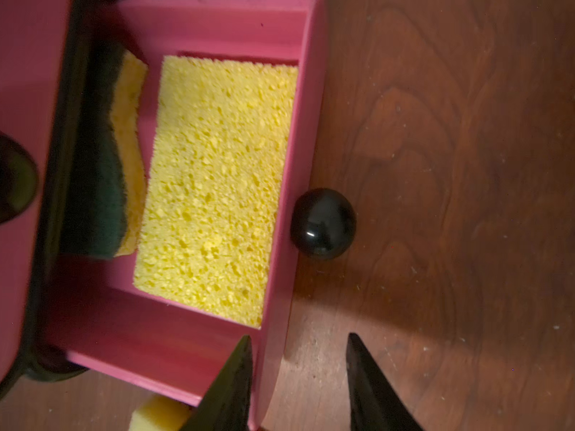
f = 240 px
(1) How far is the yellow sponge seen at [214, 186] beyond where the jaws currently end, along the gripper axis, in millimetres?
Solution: 53 millimetres
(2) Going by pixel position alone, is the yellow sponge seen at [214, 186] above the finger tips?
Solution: Yes
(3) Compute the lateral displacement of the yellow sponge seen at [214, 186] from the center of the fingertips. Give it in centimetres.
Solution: Left by 4.5 centimetres
